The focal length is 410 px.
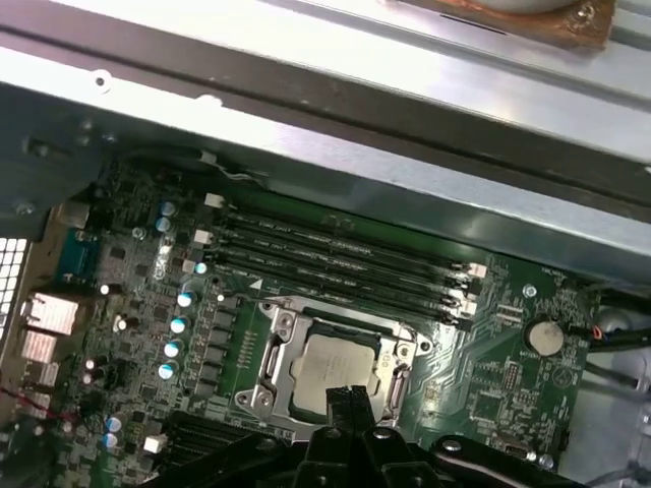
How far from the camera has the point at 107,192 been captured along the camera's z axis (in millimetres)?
229

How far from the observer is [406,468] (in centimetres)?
9.1

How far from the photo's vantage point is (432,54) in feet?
0.852

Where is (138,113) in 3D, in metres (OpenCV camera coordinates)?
(-0.038, -0.028, 0.083)

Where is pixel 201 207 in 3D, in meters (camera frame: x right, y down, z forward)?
(-0.066, -0.022, 0.218)

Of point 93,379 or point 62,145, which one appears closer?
point 62,145

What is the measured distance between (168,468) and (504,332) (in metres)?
0.206

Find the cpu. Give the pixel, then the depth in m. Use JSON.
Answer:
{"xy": [332, 368], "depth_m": 0.224}

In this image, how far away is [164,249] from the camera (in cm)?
23.1

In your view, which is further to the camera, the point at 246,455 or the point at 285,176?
the point at 285,176

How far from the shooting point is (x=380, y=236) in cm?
23.3

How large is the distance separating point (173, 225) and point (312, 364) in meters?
0.112

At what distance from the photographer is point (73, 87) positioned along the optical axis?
0.083 m

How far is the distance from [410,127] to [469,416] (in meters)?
0.207

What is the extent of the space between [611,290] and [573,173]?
20.1cm

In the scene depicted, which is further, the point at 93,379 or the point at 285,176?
the point at 93,379

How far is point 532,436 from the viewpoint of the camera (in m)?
0.235

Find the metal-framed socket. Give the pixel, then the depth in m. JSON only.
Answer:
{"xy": [267, 357], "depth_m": 0.225}

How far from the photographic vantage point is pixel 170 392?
230 mm
